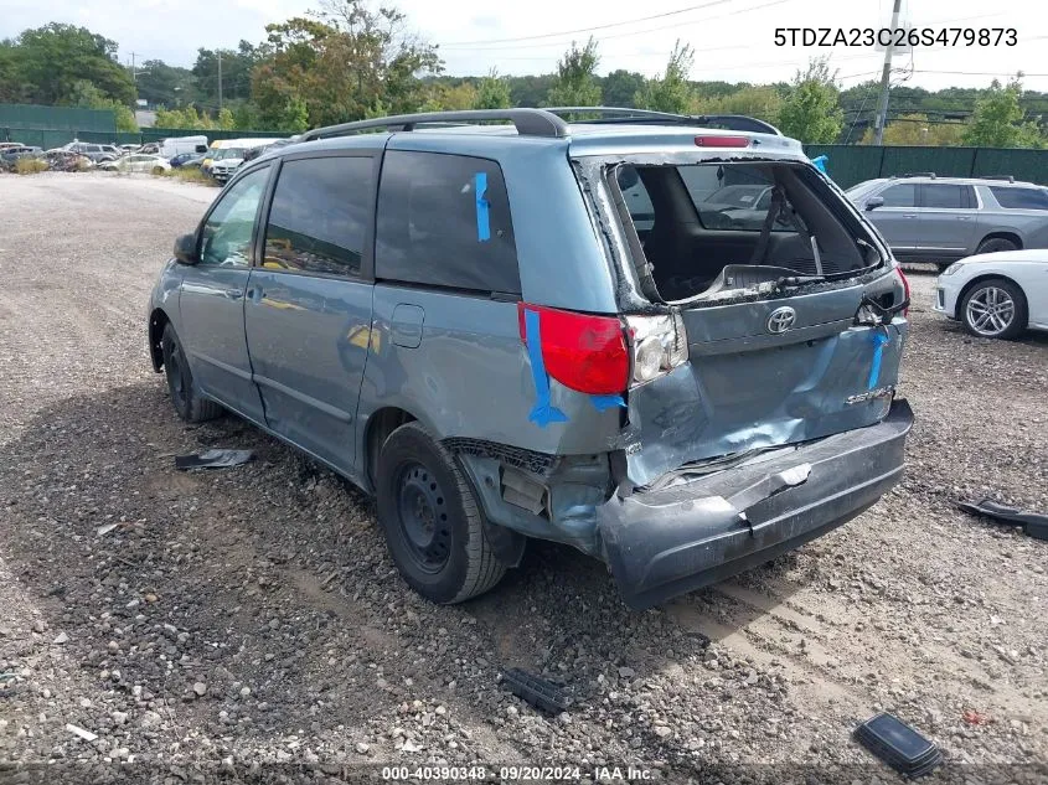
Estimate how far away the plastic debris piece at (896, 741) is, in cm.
283.4
